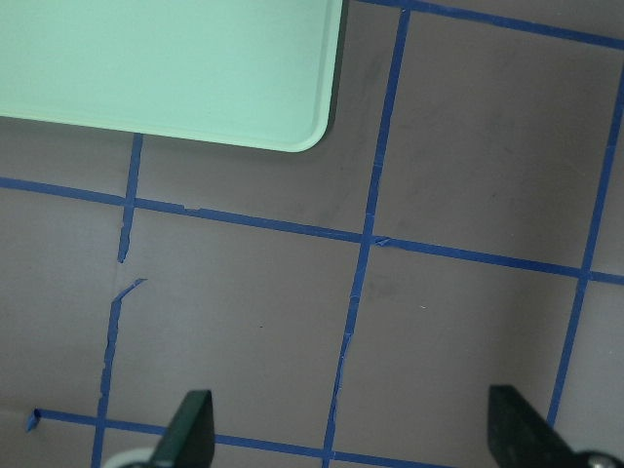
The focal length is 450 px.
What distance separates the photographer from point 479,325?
1.587ft

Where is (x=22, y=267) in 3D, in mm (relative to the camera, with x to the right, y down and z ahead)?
(-298, 33, 462)

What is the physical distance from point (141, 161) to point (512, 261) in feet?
1.30

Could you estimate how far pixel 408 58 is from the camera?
0.45m

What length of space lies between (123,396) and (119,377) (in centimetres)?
2.1

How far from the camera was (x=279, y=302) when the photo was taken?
0.47m

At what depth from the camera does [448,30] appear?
17.77 inches

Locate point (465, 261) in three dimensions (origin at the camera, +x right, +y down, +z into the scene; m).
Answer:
(0.160, 0.027, 0.476)

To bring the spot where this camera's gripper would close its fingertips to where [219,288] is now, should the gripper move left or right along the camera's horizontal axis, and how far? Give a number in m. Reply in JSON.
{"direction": "left", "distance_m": 0.109}

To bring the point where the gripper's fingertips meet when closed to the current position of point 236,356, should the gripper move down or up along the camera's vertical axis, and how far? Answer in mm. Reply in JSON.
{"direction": "down", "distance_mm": 70}

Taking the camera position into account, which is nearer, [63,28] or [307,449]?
[63,28]

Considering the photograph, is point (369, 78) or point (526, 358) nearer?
point (369, 78)

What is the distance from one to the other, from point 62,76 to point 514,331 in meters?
0.53

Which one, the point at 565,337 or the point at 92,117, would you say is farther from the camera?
the point at 565,337

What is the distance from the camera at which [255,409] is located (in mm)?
485

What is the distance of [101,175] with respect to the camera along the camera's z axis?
1.494 feet

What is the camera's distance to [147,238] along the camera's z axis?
0.46 meters

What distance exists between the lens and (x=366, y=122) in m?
0.46

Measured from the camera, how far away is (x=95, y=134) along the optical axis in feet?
1.48

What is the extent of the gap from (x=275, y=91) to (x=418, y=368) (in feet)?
1.07

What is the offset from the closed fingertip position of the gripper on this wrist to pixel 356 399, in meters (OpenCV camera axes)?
(0.034, 0.118, 0.327)

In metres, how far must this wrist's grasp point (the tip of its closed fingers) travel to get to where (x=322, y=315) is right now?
0.32

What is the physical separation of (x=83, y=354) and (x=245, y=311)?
0.18m

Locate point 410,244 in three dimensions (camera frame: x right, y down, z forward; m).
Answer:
(0.102, 0.009, 0.473)
